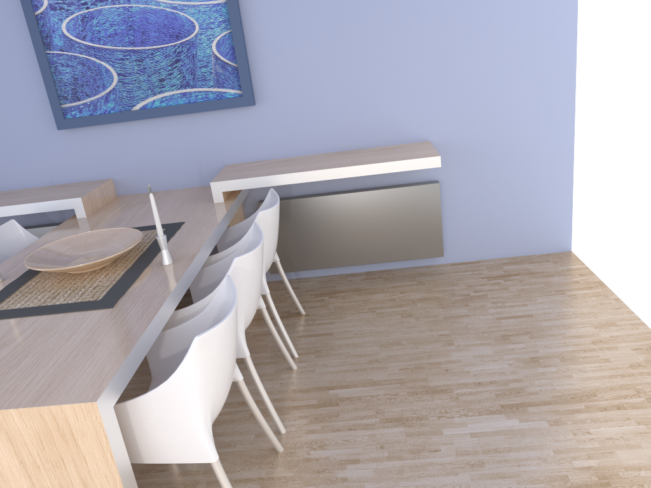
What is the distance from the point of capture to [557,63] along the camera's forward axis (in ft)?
10.9

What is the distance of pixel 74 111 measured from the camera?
11.4 ft

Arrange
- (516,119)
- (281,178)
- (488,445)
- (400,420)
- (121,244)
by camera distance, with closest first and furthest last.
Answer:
(488,445) < (400,420) < (121,244) < (281,178) < (516,119)

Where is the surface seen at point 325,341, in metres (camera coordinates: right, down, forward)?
(0.00, 0.53, 3.03)

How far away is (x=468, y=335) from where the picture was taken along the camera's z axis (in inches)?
114

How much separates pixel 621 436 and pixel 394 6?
98.1 inches

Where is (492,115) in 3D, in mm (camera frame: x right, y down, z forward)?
(1021, -788, 3451)

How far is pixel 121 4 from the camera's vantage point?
3.25m

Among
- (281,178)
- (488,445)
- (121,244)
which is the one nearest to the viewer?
(488,445)

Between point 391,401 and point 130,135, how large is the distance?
2.34 metres

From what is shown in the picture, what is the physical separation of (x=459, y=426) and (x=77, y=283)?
1652 millimetres

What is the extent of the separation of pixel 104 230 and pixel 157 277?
63 centimetres

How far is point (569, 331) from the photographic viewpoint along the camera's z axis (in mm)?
2824

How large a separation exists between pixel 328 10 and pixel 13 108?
2067 mm

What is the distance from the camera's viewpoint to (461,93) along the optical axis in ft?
11.2

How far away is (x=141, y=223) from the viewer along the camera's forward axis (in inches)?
119

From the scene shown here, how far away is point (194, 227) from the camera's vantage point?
9.28 ft

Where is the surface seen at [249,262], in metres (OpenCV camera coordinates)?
(-0.30, 0.07, 2.22)

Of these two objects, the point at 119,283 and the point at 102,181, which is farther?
the point at 102,181

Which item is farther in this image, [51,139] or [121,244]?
[51,139]

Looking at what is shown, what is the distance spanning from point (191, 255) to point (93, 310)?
20.8 inches

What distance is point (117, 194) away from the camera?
147 inches

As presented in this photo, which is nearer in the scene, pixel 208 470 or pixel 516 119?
pixel 208 470
